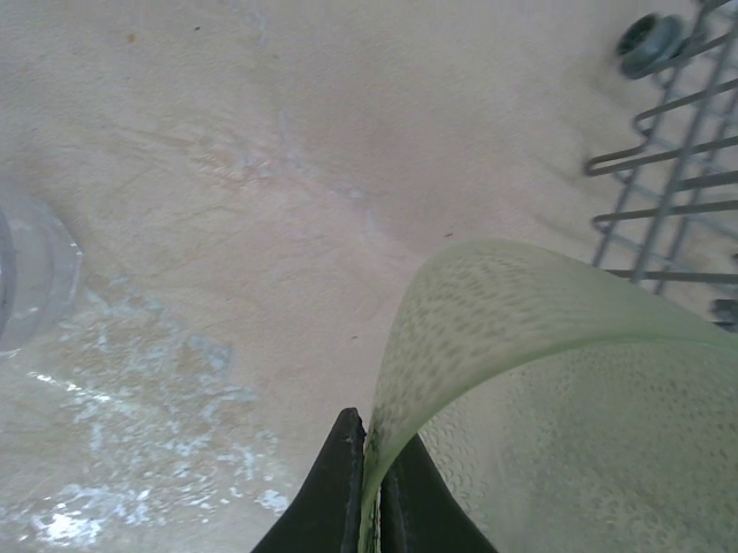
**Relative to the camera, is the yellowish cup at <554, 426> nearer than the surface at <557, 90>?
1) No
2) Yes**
2) Yes

